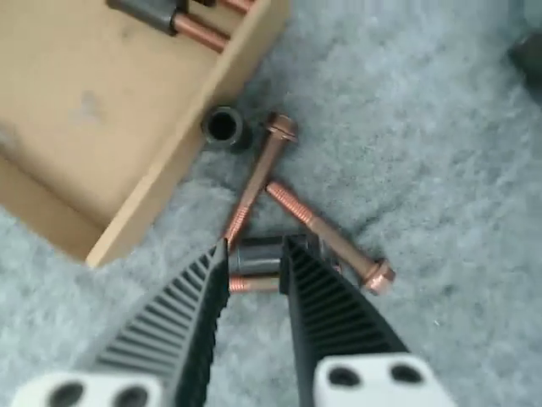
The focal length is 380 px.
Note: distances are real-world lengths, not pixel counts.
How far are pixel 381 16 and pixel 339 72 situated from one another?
3.5 cm

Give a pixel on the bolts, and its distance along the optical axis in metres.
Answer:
(255,191), 0.196 metres

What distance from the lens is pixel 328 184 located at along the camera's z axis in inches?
7.88

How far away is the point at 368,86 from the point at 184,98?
0.321ft

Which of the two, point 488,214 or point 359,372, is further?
point 488,214

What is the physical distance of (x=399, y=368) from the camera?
0.078m

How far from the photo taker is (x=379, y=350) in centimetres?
8.4

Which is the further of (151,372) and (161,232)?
(161,232)

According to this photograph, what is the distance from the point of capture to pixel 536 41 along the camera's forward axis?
17.3cm

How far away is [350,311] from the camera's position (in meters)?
0.096

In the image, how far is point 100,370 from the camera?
0.079m

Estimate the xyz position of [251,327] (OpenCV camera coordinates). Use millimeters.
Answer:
(-9, 63, 200)

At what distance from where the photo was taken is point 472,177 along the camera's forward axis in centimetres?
19.0

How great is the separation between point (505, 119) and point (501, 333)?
106mm

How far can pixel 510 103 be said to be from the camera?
187 millimetres

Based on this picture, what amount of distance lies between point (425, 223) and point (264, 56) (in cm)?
12.0

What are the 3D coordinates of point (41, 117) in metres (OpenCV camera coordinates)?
(-0.128, -0.051, 0.216)
